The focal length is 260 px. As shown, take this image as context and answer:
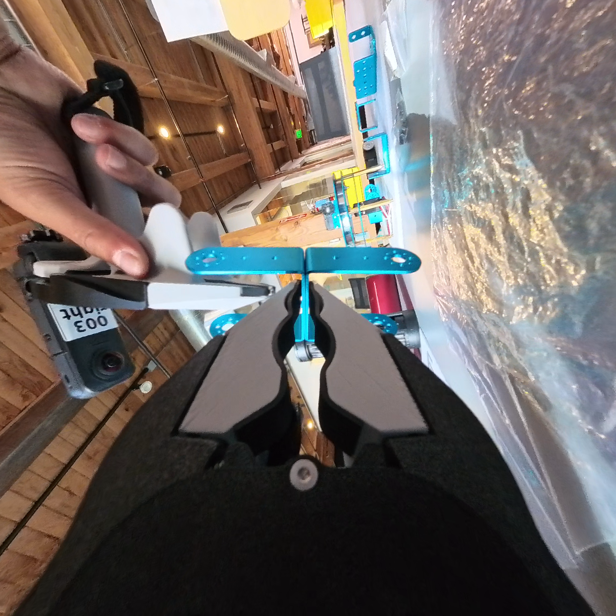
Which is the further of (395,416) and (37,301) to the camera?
(37,301)

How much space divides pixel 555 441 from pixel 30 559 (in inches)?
128.29

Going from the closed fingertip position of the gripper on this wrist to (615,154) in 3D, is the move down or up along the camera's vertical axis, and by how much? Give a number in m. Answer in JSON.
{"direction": "up", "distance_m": 0.019}

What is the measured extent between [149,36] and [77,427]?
18.134 feet

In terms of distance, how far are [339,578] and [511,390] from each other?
121 millimetres

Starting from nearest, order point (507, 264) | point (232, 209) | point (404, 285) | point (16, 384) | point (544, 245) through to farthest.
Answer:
point (544, 245), point (507, 264), point (404, 285), point (16, 384), point (232, 209)

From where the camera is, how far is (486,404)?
154 mm

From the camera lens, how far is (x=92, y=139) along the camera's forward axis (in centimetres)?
15.1

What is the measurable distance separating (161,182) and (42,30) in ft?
10.881

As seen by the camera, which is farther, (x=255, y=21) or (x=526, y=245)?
(x=255, y=21)

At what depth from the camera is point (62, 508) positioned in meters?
2.094

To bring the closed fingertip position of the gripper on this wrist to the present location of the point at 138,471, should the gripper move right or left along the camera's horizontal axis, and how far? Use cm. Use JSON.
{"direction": "left", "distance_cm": 3.6}

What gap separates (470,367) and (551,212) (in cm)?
12.0

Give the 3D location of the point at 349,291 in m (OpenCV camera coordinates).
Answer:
(0.771, -0.301, 4.793)

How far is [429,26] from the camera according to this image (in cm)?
13.8

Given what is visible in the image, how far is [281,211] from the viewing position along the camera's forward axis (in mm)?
4565

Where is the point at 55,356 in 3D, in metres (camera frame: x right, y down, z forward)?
(-0.187, 0.036, 0.191)

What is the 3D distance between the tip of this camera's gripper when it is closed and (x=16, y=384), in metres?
2.883

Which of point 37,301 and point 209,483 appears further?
point 37,301

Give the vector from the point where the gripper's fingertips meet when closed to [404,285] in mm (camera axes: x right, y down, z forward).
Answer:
(158, -23, 272)

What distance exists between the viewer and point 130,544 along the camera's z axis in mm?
43

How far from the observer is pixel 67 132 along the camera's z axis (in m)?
0.158

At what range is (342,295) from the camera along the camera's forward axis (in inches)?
189.96

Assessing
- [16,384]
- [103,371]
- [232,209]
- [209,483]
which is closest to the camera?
[209,483]

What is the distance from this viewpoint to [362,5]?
310 mm

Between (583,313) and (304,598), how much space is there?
93mm

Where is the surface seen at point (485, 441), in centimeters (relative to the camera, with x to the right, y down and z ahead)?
(4.2, 3.2, 6.2)
